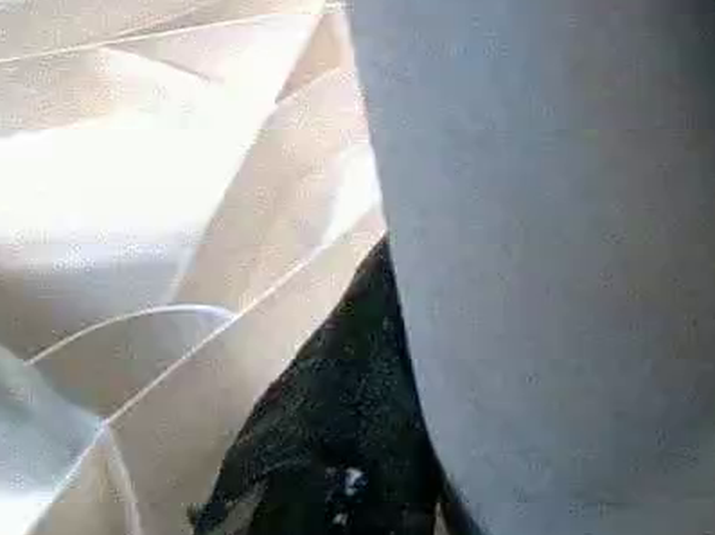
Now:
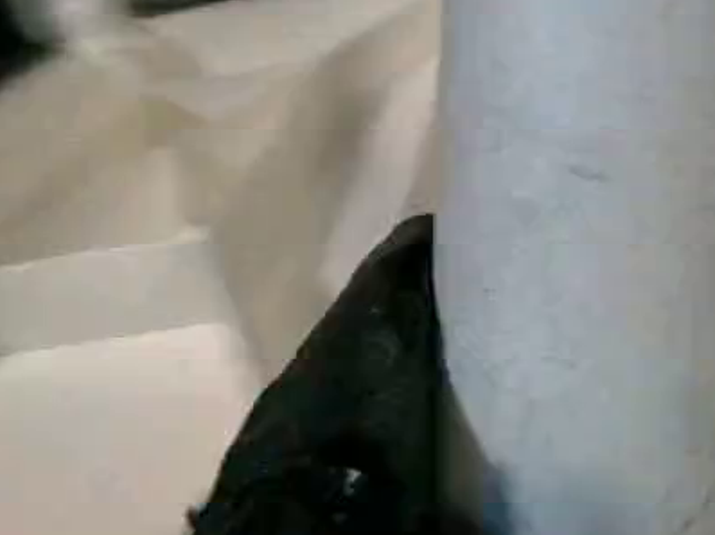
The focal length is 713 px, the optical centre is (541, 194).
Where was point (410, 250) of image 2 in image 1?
on the gripper
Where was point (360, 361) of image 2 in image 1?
on the gripper
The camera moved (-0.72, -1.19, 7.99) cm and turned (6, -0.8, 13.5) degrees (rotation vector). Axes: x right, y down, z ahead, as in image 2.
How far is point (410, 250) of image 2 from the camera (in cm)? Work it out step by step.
Match in image 1: it moves with the camera, so can't triangulate
Depth ≈ 8.8 cm
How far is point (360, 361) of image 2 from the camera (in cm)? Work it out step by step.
Match in image 1: it moves with the camera, so can't triangulate
Depth ≈ 7.2 cm
